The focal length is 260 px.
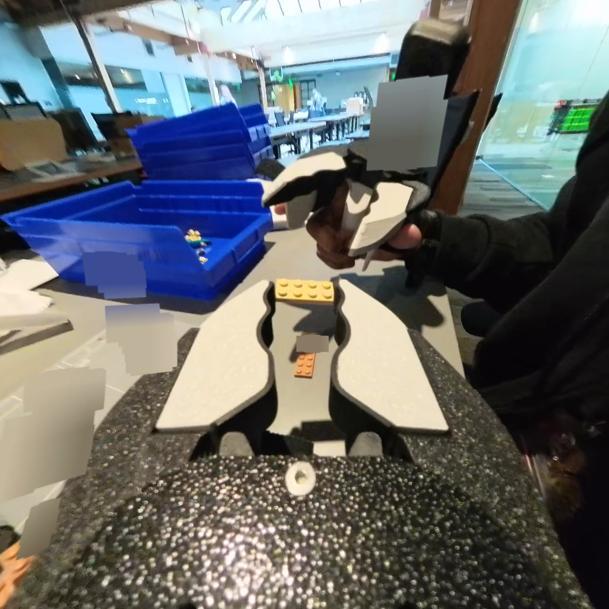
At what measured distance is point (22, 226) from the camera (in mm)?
330

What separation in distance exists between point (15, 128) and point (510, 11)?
229.9 centimetres

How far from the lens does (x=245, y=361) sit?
3.12 inches

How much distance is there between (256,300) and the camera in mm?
108

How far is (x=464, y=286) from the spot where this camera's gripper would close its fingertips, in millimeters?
268

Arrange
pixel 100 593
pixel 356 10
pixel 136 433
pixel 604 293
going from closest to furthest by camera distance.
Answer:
pixel 100 593 < pixel 136 433 < pixel 604 293 < pixel 356 10

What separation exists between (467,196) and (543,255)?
3.729 m

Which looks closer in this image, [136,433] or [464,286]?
[136,433]

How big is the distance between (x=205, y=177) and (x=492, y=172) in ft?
16.876

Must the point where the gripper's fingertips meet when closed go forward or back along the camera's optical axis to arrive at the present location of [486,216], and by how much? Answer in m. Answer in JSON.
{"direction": "forward", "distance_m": 0.157}

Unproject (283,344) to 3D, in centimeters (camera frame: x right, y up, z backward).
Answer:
(-2.2, -4.1, -25.9)

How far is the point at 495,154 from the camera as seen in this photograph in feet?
13.708

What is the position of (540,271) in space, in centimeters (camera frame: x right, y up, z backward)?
(26.9, 3.7, -29.1)

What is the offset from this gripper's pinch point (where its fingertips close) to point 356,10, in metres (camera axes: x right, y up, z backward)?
(0.903, 5.077, -4.276)

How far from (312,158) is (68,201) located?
41.3cm

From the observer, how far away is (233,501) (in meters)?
0.046

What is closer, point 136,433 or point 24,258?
point 136,433

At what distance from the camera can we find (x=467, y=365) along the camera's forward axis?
26.2 centimetres

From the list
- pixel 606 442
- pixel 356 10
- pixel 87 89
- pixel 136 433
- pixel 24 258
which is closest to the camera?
pixel 136 433

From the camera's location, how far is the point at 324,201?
9.48 inches

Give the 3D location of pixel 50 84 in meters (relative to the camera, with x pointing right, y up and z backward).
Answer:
(-4.878, 4.215, -4.903)

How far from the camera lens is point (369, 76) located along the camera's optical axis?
4910 millimetres

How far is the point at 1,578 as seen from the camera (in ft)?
0.383

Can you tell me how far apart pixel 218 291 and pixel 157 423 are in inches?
11.63

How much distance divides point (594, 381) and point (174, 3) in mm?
7608

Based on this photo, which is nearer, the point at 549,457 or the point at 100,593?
the point at 100,593

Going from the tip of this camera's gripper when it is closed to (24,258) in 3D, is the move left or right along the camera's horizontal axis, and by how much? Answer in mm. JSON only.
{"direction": "left", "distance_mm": 513}
